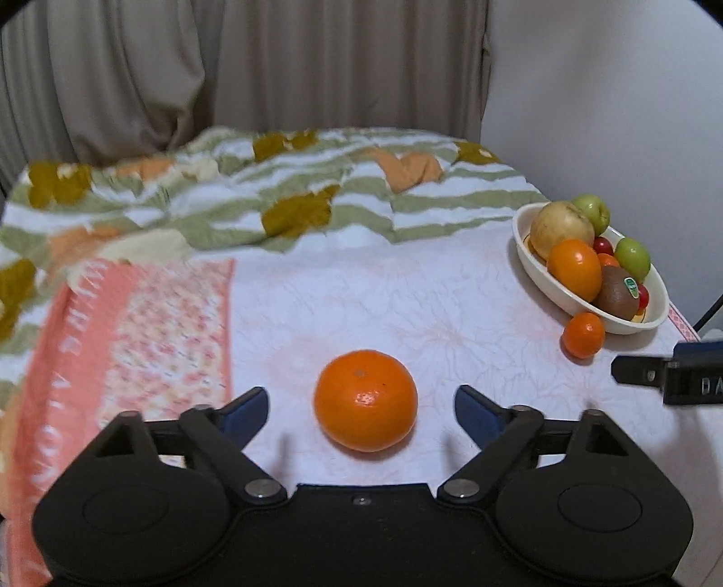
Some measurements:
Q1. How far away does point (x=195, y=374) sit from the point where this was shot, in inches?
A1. 8.4 inches.

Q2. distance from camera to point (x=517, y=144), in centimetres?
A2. 105.3 centimetres.

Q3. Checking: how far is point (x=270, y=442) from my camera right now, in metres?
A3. 0.187 metres.

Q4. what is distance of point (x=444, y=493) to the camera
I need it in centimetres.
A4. 6.1 centimetres.

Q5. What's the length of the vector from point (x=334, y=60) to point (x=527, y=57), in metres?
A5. 0.713 metres.

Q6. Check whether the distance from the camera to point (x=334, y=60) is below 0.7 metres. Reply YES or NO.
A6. NO.

